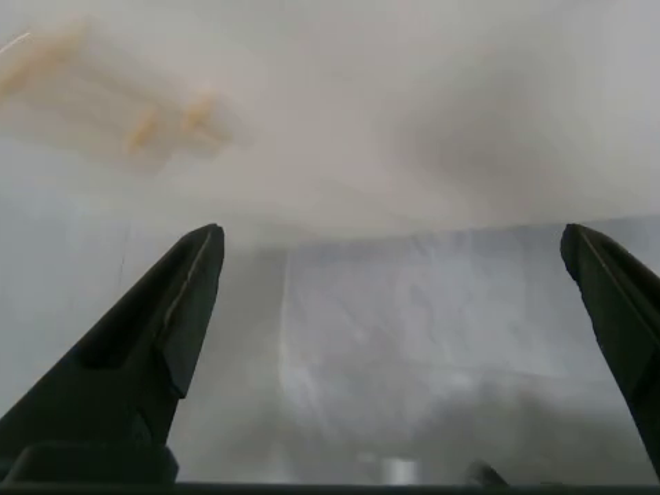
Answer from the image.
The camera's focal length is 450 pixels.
| 3D distance between the point at 344,305 and the point at 230,290 | 9.4 inches |
| the point at 497,248 observed depth | 30.1 inches |
| the point at 497,248 ↔ the point at 106,41 distance | 26.2 inches |
